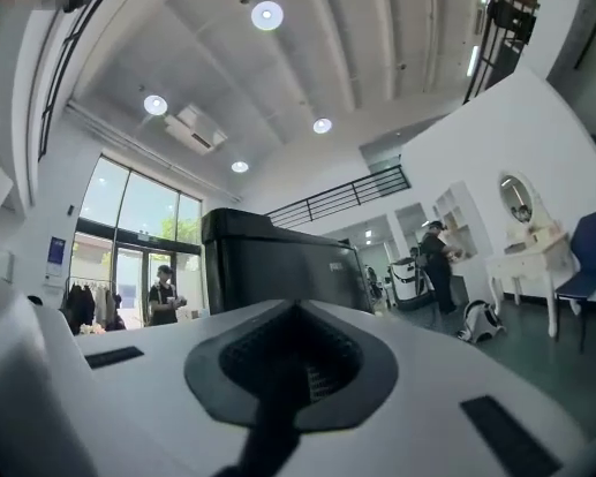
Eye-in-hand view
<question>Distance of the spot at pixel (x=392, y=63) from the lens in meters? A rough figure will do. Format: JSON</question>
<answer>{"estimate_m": 3.0}</answer>
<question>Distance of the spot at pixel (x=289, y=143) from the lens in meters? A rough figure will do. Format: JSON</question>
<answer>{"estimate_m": 5.7}</answer>
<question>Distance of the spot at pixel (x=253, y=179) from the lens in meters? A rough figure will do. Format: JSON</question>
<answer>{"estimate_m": 6.2}</answer>
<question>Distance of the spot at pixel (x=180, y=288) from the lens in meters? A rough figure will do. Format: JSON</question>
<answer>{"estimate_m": 4.2}</answer>
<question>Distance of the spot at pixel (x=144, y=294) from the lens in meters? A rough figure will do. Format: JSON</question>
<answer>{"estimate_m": 3.3}</answer>
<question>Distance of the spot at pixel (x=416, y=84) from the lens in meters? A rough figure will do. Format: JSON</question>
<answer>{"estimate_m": 3.5}</answer>
